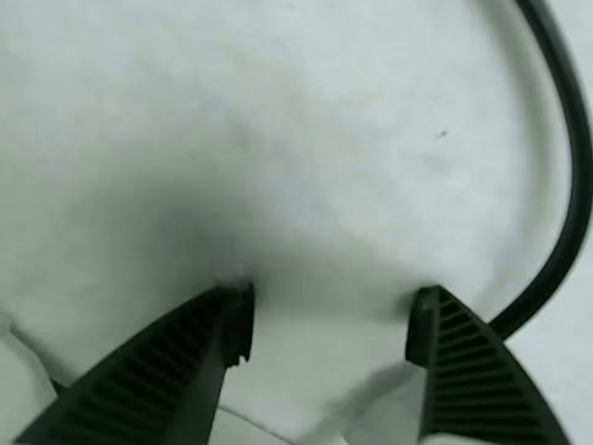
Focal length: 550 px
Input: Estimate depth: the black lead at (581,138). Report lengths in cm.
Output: 9.7
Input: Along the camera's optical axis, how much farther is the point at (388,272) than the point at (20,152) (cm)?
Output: 2.5
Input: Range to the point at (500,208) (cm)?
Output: 11.3
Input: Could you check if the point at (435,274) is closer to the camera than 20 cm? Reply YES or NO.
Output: YES
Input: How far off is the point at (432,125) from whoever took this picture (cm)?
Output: 9.8
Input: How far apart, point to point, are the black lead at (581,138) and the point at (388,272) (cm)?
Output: 4.7
